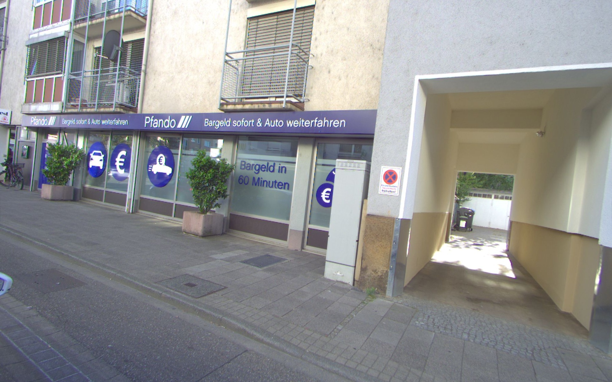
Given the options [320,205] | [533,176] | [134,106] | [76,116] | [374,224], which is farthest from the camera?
[76,116]

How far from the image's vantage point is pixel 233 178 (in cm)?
794

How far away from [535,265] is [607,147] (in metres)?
4.28

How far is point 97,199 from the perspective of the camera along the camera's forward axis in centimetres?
1071

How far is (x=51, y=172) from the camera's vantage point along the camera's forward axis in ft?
34.4

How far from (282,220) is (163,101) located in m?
5.32

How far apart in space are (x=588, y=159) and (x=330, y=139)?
431cm

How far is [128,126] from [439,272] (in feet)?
29.9

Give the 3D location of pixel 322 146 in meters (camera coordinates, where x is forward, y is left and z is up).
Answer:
(7.10, -0.33, 1.16)

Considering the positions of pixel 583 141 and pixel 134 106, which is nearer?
pixel 583 141

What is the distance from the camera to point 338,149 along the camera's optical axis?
8.53 meters

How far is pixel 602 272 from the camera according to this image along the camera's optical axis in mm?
3928

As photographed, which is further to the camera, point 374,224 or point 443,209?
point 443,209

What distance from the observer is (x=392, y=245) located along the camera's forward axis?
456cm

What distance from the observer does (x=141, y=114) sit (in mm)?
8868

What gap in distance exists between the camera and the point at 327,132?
20.1ft

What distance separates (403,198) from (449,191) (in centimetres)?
768

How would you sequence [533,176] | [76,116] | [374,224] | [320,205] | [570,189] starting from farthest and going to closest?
[76,116]
[533,176]
[320,205]
[570,189]
[374,224]

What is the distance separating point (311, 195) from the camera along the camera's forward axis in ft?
22.6

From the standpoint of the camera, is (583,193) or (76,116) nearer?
(583,193)

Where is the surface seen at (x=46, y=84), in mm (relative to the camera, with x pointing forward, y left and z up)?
(11382, 9454, 4002)

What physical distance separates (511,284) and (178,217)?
8254 millimetres

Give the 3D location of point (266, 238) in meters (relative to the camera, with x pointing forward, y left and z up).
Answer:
(7.38, 0.95, -0.88)
